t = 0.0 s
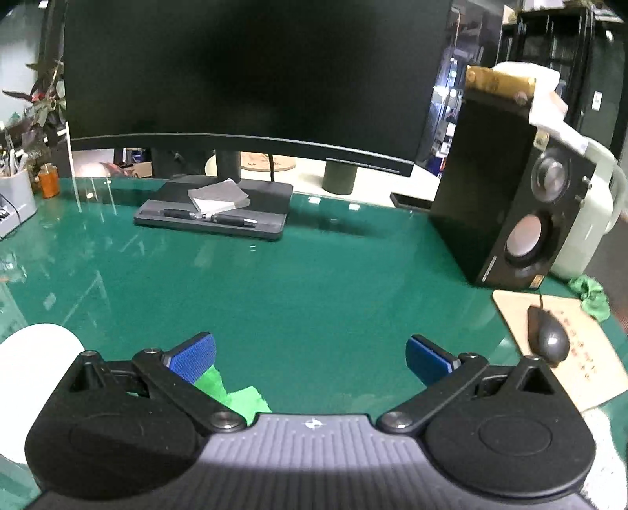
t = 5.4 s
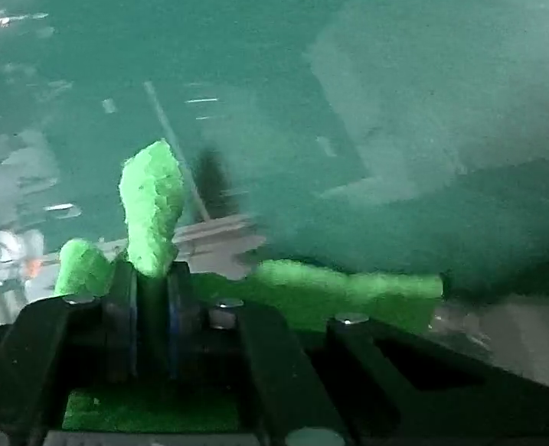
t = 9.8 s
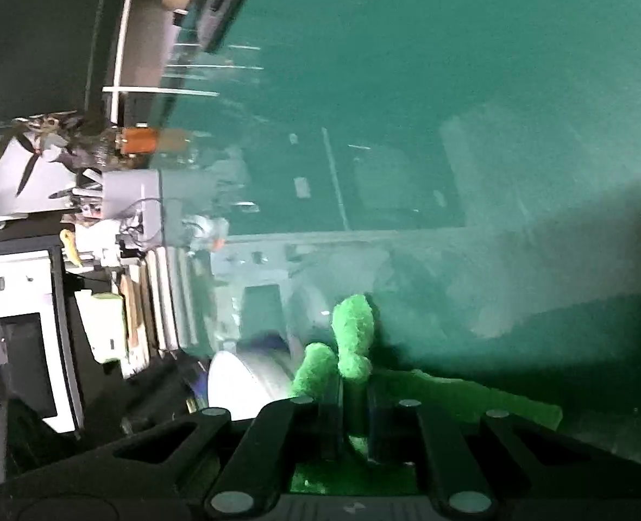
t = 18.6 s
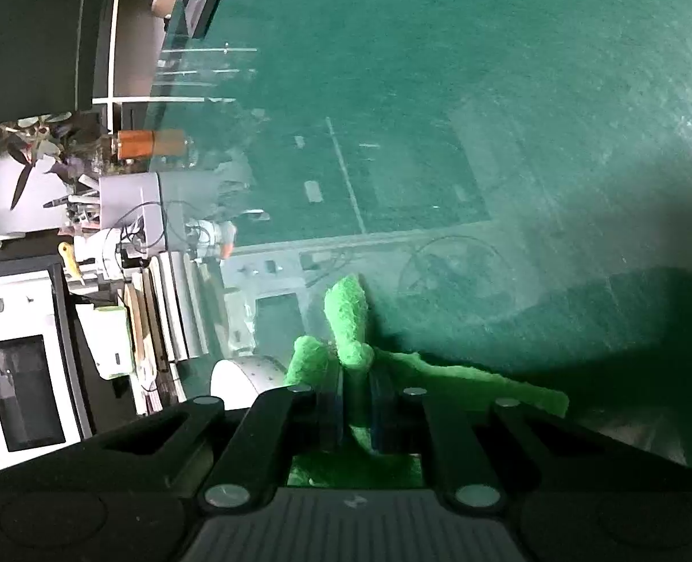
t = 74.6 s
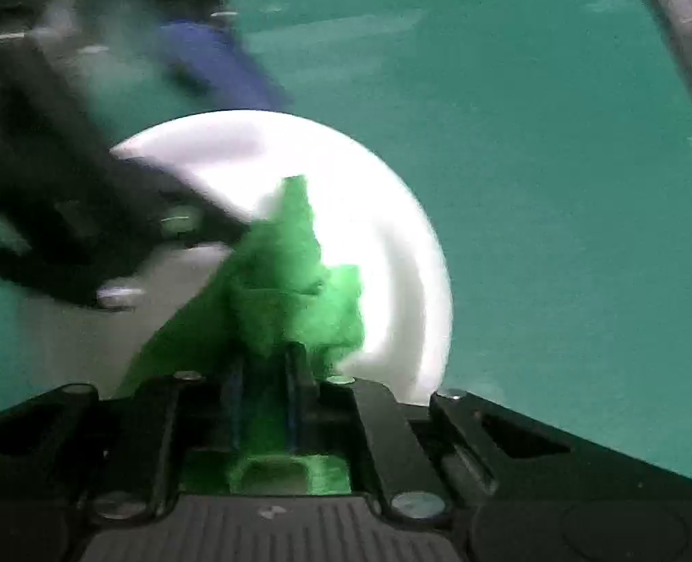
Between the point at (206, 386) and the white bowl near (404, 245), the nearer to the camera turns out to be the point at (206, 386).
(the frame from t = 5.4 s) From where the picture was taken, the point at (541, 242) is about 11.8 centimetres away.
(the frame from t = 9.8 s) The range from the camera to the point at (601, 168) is 9.3 centimetres.
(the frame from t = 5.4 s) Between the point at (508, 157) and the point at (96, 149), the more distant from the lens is the point at (96, 149).
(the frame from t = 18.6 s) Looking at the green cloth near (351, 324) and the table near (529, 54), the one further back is the green cloth.
